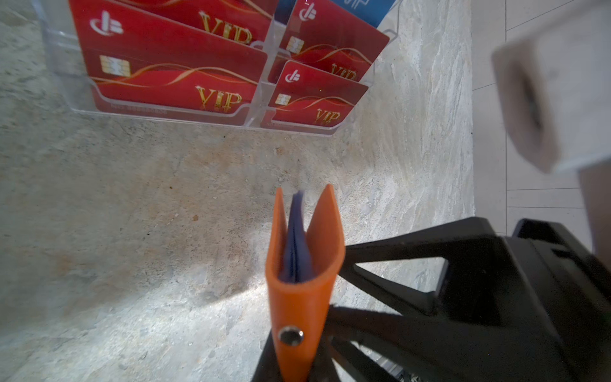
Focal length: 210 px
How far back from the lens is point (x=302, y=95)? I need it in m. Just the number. 0.166
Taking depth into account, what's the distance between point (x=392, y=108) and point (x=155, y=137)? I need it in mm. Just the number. 291
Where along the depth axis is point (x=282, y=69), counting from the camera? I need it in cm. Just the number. 14.2
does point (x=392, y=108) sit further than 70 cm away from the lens No
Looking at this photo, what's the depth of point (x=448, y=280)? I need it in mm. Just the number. 108
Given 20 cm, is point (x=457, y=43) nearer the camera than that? No
